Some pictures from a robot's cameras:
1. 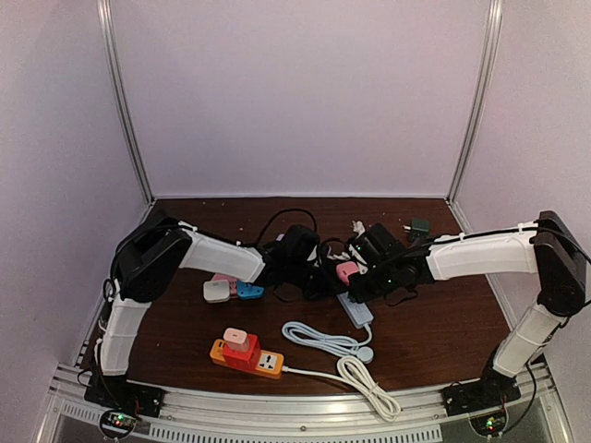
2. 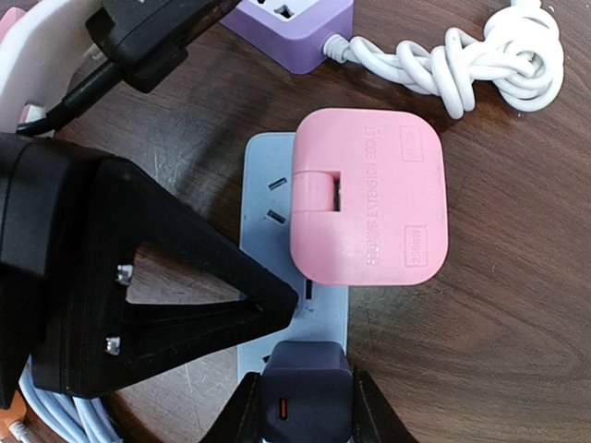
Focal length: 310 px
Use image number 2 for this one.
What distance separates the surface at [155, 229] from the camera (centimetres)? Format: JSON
{"value_cm": 6.9}
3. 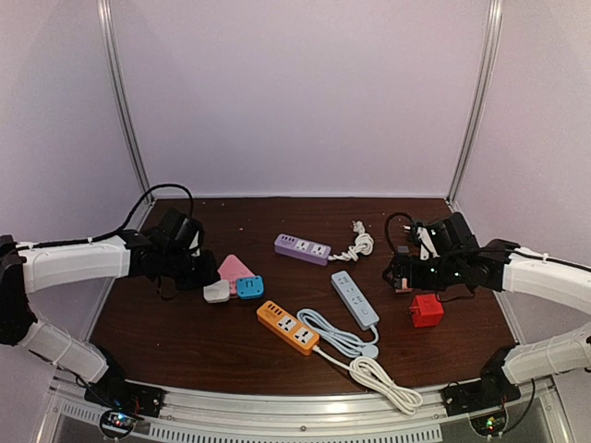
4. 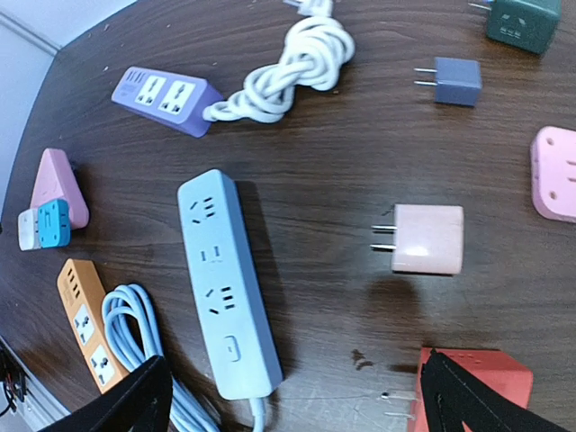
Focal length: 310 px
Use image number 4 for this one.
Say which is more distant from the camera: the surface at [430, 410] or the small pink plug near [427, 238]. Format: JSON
{"value": "small pink plug near [427, 238]"}
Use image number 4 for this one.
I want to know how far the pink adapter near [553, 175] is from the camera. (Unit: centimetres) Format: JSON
{"value_cm": 15.4}
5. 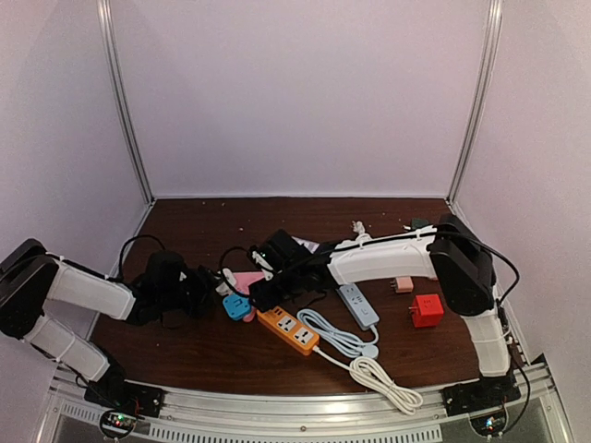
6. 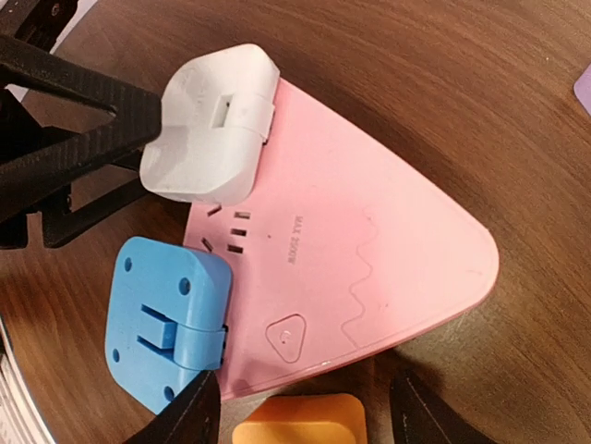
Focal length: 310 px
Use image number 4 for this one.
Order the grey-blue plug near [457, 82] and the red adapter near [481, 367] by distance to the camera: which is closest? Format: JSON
{"value": "red adapter"}
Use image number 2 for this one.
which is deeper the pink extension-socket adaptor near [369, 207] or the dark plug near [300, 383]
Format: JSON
{"value": "pink extension-socket adaptor"}
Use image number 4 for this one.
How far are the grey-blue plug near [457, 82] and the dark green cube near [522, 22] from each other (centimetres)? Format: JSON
{"value_cm": 8.9}
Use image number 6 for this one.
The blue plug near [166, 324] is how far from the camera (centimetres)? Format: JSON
{"value_cm": 9.6}
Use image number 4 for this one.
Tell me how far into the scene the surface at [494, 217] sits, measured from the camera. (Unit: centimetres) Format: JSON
{"value_cm": 18.0}
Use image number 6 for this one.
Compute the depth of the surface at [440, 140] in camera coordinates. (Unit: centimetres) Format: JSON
{"value_cm": 13.4}
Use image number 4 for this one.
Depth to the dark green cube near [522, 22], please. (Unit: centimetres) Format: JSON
{"value_cm": 15.9}
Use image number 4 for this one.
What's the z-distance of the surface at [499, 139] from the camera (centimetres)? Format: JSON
{"value_cm": 18.8}
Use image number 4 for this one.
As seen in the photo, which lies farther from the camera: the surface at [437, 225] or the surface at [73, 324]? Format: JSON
{"value": "surface at [73, 324]"}
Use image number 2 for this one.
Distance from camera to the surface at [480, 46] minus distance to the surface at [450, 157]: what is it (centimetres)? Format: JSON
{"value_cm": -3.3}
